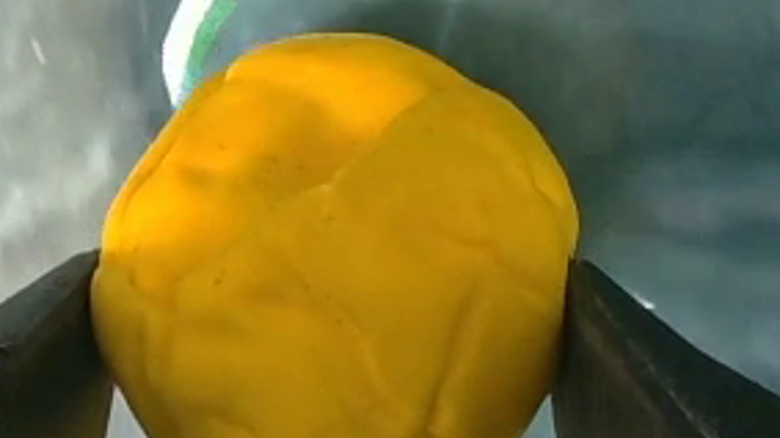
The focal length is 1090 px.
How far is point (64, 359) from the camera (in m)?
0.123
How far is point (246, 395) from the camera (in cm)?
12.2
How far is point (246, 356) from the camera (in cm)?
12.2
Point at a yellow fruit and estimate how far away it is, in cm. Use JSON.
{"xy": [332, 276], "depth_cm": 12.2}
